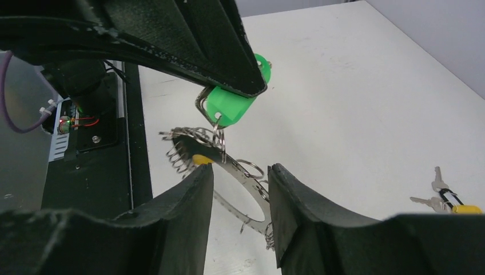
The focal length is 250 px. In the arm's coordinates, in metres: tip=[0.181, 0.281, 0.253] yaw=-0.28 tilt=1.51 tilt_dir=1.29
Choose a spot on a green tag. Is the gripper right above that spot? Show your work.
Green tag: at (229, 104)
Where the gripper would land: (240, 254)
Offset right in the image: about -0.007 m
Offset up in the image: about 0.028 m
Image right, in the arm's axes = (cos(yaw), sin(yaw)) = (cos(-0.28), sin(-0.28)) = (0.961, -0.276)
Image up, in the arm's axes = (-sin(yaw), cos(yaw)) = (0.276, 0.961)
Move = offset right * image right + offset up * image up = -0.007 * (0.961, -0.276) + 0.028 * (0.276, 0.961) = (0.001, 0.029) m
Goal = tip + move = (0.181, 0.281) + (0.001, 0.029) = (0.182, 0.310) m
Distance to move = sqrt(0.001^2 + 0.029^2) = 0.029 m
Lined up (within 0.02 m)? 0.029 >= 0.02, so no
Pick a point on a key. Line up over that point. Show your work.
Key: at (438, 184)
Where the gripper would land: (240, 254)
Offset right in the image: about 0.330 m
Offset up in the image: about 0.108 m
Image right, in the arm's axes = (cos(yaw), sin(yaw)) = (cos(-0.28), sin(-0.28)) = (0.961, -0.276)
Image up, in the arm's axes = (-sin(yaw), cos(yaw)) = (0.276, 0.961)
Move = offset right * image right + offset up * image up = 0.330 * (0.961, -0.276) + 0.108 * (0.276, 0.961) = (0.347, 0.013) m
Goal = tip + move = (0.181, 0.281) + (0.347, 0.013) = (0.528, 0.294) m
Distance to move = sqrt(0.347^2 + 0.013^2) = 0.347 m
Lined up before the move (within 0.02 m)? 0.347 >= 0.02, so no
